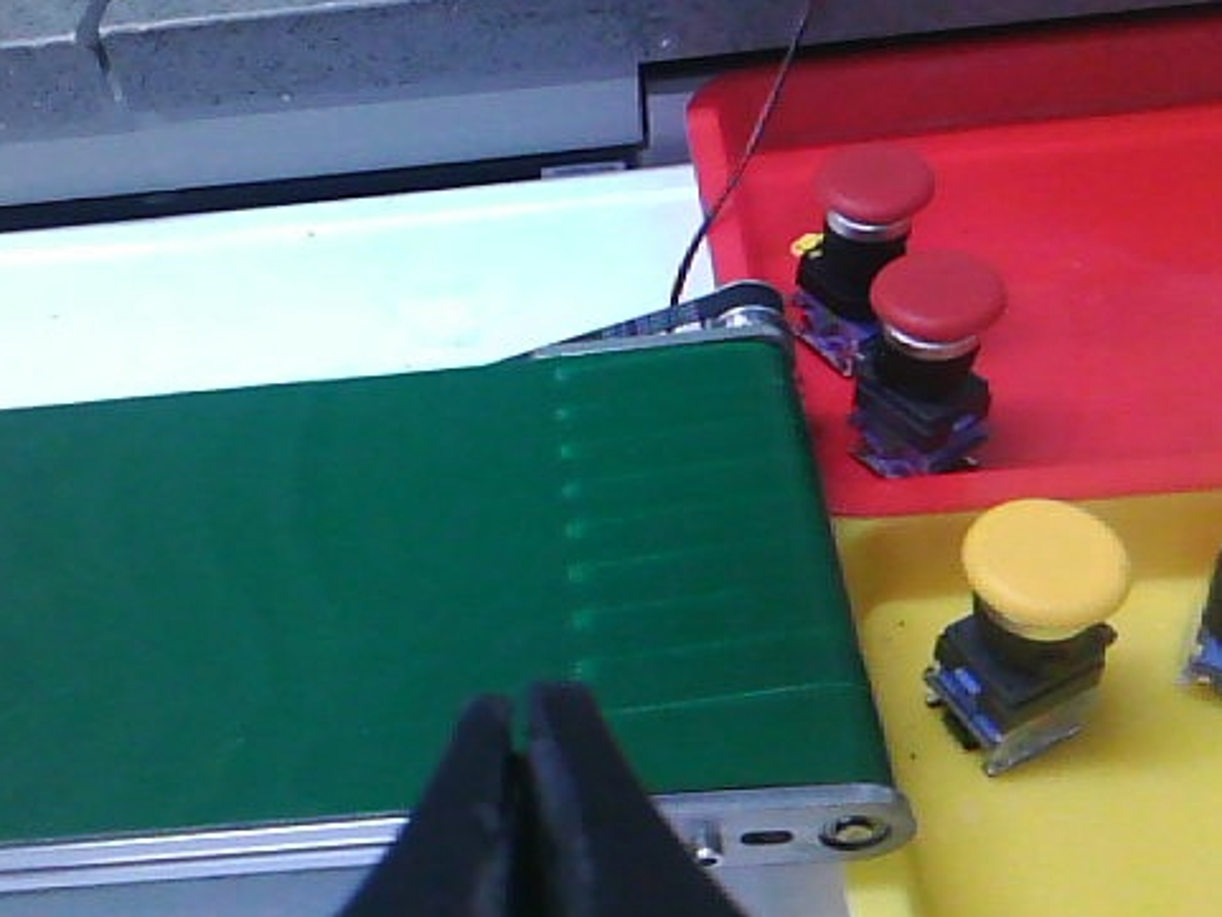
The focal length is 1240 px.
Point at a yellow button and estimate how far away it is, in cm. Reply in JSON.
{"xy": [1042, 560], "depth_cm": 29.8}
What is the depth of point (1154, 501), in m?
0.362
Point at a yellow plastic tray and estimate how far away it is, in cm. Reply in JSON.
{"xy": [1106, 910], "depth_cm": 31.2}
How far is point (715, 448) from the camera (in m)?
0.348
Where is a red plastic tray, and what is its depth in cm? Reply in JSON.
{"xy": [1139, 166], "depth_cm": 51.0}
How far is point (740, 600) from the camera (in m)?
0.312
